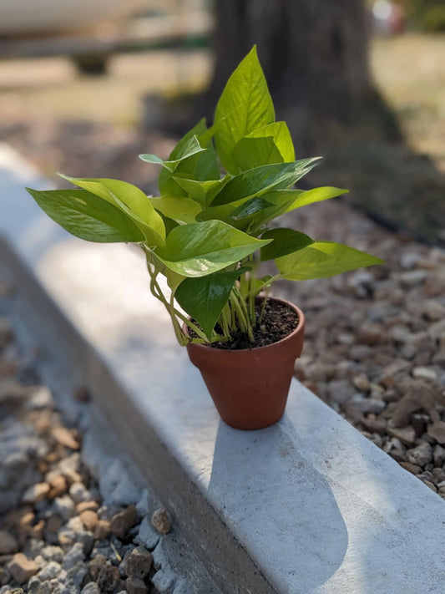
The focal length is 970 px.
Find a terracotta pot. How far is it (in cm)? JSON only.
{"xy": [250, 378], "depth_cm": 83.0}
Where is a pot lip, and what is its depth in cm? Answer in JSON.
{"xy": [254, 348], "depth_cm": 81.7}
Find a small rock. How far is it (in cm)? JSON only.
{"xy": [413, 402], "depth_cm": 93.9}
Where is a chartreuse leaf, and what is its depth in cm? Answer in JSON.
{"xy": [241, 108], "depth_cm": 83.2}
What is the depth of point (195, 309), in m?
0.763
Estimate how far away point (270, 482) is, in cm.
81.5
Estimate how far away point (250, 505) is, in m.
0.797
